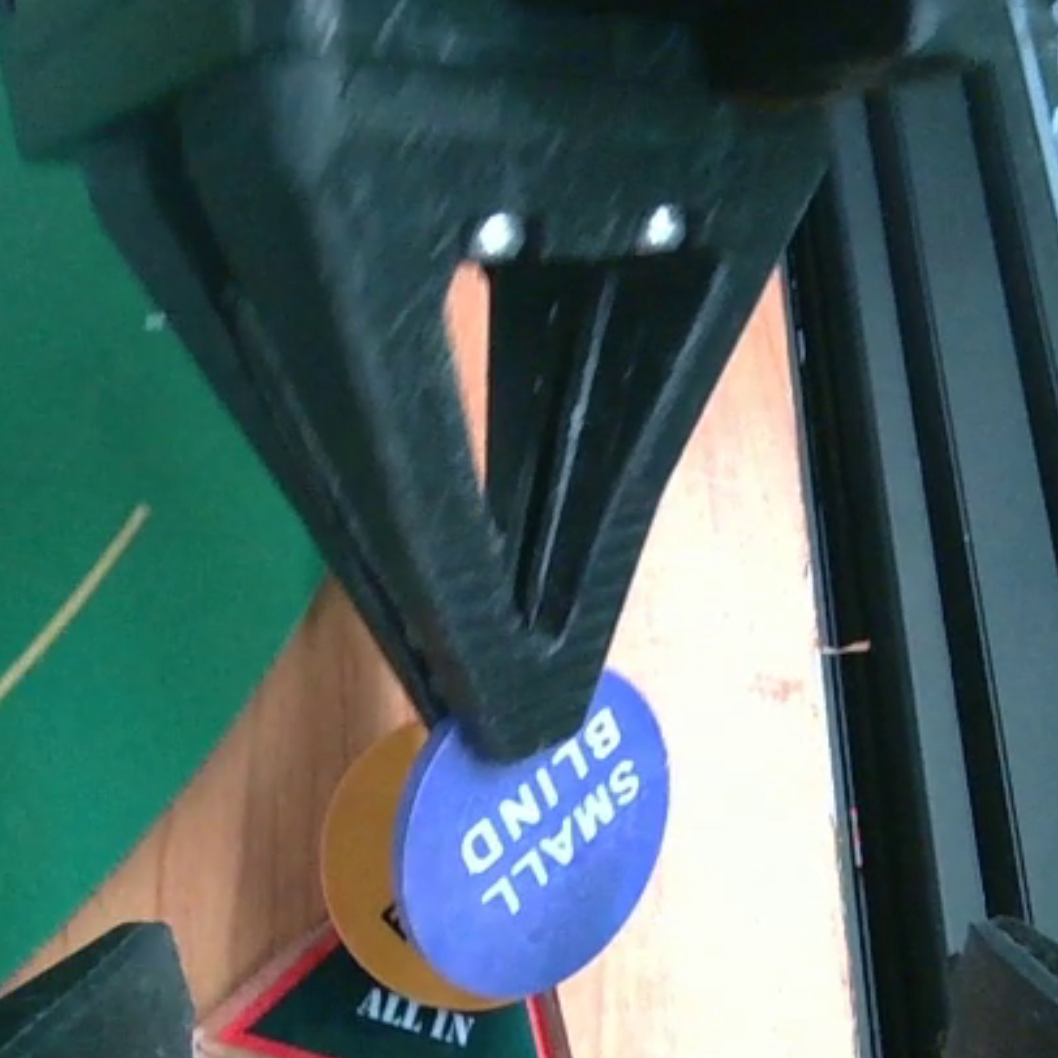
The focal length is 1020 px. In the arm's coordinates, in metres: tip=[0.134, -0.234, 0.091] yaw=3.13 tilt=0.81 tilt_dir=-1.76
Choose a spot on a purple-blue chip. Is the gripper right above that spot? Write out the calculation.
Purple-blue chip: at (532, 824)
Spot straight below the gripper: (511, 992)
Error right in the image ≈ 0.003 m
Error up in the image ≈ 0.021 m
Image right, in the arm's axes = (cos(yaw), sin(yaw)) = (cos(3.13), sin(3.13)) = (-1.000, 0.012)
Image up, in the arm's axes = (-sin(yaw), cos(yaw)) = (-0.012, -1.000)
Move = error right × image right + error up × image up = 0.003 × (-1.000, 0.012) + 0.021 × (-0.012, -1.000) = (-0.003, -0.021) m
New position = tip + move = (0.134, -0.234) + (-0.003, -0.021) = (0.131, -0.255) m
Distance to move = √((-0.003)² + (-0.021)²) = 0.021 m
Lined up (within 0.02 m)? 0.021 ≥ 0.02, so no
